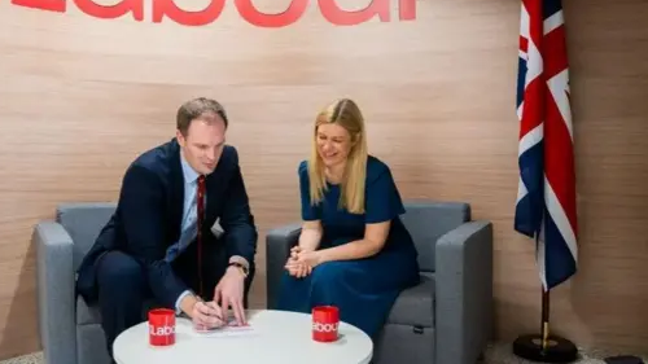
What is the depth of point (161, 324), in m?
2.109
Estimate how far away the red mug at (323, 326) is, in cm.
214.6
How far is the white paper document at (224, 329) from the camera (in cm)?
223.3
